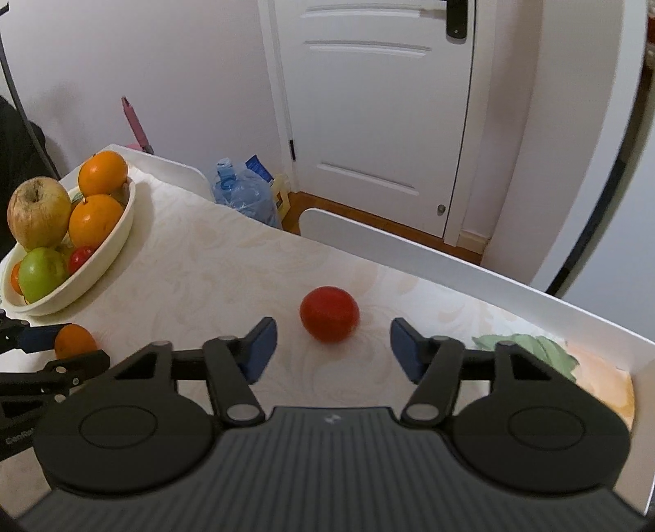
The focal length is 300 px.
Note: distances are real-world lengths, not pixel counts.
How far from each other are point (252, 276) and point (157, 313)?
76 millimetres

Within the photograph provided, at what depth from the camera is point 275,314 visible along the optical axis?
18.6cm

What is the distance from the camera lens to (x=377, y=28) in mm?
794

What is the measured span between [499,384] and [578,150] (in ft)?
0.687

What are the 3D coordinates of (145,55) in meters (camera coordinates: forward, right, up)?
(0.655, -0.572, 0.608)

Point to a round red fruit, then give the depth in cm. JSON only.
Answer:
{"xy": [330, 313], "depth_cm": 16.1}

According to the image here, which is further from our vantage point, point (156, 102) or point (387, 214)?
point (387, 214)

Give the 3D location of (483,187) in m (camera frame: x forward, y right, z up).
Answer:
(0.994, 0.549, 0.240)

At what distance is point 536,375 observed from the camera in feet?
0.218

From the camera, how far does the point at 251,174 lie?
976 millimetres

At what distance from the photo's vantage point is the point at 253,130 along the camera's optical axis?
1.211 metres

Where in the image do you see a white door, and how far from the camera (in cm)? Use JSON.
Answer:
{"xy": [381, 102], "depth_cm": 98.9}

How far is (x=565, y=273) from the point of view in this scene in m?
0.204

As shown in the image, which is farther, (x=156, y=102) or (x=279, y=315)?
(x=156, y=102)

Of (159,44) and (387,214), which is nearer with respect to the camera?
(159,44)

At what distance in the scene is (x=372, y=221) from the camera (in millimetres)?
1373

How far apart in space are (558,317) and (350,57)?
1.077 metres

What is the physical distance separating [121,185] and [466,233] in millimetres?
1198

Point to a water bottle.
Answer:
(242, 196)

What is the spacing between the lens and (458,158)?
0.975 metres
